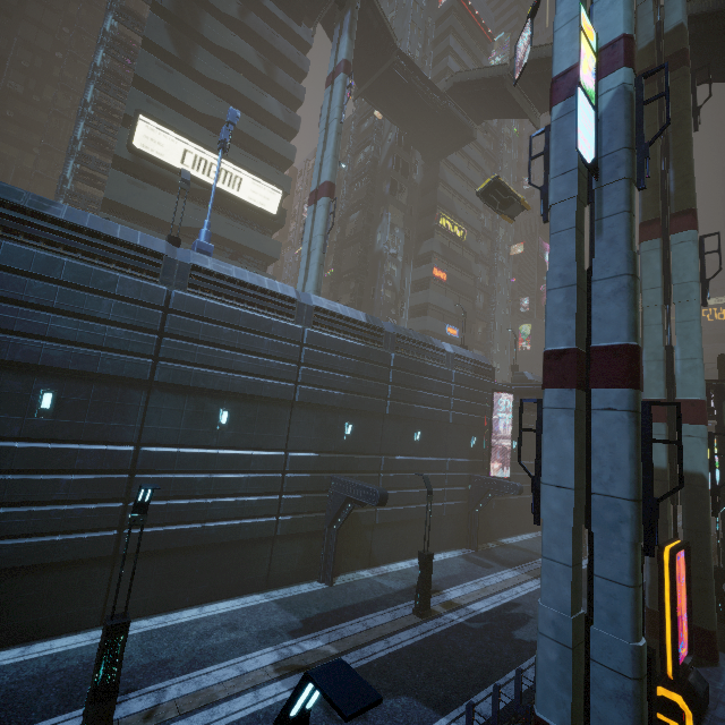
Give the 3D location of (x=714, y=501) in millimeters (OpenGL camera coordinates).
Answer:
(14433, -5694, -14875)

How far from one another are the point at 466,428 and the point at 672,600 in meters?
15.5

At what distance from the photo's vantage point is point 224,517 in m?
14.7

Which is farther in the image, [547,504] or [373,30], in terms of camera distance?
[373,30]

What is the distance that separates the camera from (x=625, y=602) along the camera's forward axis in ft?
26.0

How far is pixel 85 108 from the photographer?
1001 inches

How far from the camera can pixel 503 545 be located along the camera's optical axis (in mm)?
26531

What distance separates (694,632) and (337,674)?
1944cm

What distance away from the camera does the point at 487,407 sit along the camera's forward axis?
27641 mm

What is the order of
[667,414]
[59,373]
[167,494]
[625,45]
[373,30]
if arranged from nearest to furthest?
1. [625,45]
2. [59,373]
3. [167,494]
4. [667,414]
5. [373,30]

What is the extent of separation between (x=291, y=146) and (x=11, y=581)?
108ft

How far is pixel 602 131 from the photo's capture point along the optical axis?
10.2 meters

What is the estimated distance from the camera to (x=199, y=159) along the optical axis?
25.7m

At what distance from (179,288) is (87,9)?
58336 mm

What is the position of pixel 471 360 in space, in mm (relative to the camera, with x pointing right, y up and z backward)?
(8335, 130, -27641)

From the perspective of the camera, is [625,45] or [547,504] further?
[625,45]

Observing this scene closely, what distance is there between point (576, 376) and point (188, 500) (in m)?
14.0

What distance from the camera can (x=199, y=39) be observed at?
27297mm

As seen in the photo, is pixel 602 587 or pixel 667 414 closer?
pixel 602 587

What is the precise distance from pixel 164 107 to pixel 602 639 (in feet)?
114

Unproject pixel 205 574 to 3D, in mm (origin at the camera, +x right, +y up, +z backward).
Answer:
(-6205, -8400, -14336)

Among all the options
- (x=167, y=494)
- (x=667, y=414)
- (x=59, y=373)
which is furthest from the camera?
(x=667, y=414)

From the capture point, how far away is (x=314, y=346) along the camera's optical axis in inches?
708
